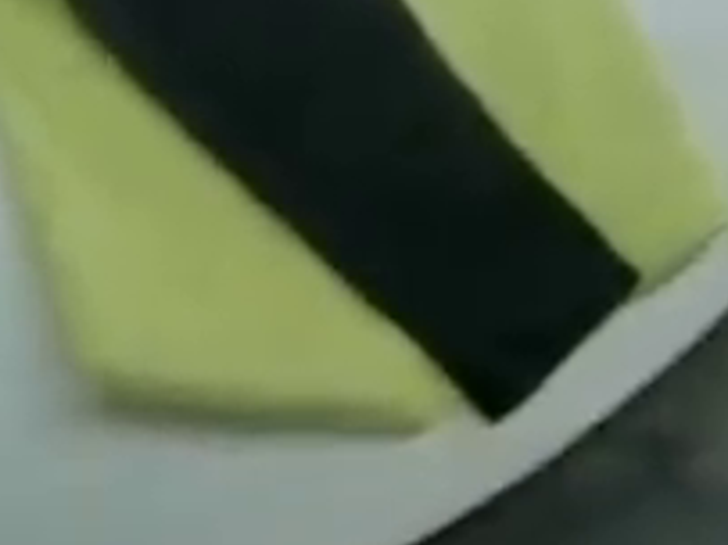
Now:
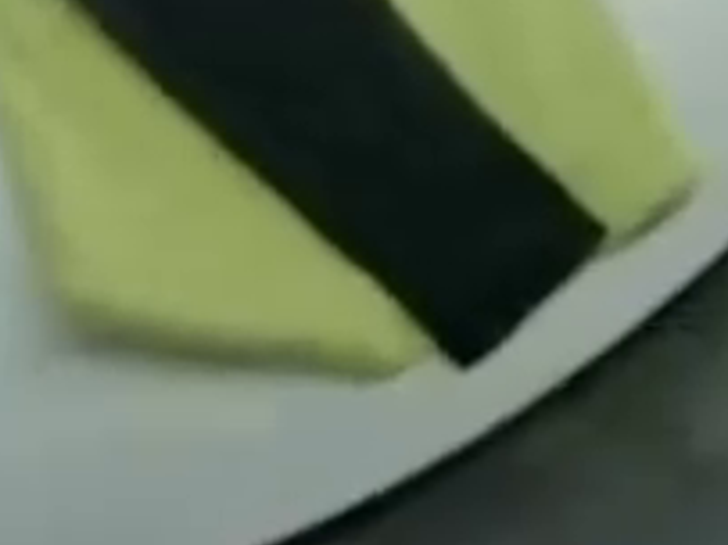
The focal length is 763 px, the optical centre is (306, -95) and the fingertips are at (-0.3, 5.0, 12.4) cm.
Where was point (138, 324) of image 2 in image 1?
[157, 388]
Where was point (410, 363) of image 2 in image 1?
[438, 420]
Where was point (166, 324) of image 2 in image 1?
[187, 387]
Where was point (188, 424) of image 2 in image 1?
[208, 487]
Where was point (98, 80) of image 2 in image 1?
[114, 118]
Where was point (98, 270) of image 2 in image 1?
[117, 331]
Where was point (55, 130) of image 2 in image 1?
[69, 173]
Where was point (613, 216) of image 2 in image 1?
[645, 261]
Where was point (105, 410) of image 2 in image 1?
[122, 474]
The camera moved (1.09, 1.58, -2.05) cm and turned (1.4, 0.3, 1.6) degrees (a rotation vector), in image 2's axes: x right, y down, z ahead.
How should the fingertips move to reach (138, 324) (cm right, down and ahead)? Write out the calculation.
Match in image 1: (157, 388)
Lens distortion: too large to triangulate
Estimated depth ≈ 19.5 cm
Right of the camera ≈ -4.9 cm
Down from the camera ≈ 12.3 cm
From the fingertips = (right, down, depth) - fingertips = (-4.9, 12.3, 19.5) - (-0.3, 5.0, 12.4) = (-4.6, 7.3, 7.1) cm
Would closing now pinch that exact spot? no
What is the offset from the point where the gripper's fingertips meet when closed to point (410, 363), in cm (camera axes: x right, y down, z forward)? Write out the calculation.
Match in image 1: (438, 420)
Lens distortion: too large to triangulate
Estimated depth ≈ 21.8 cm
Right of the camera ≈ 3.5 cm
Down from the camera ≈ 15.2 cm
From the fingertips = (right, down, depth) - fingertips = (3.5, 15.2, 21.8) - (-0.3, 5.0, 12.4) = (3.8, 10.2, 9.4) cm
Would closing now pinch that exact spot? no
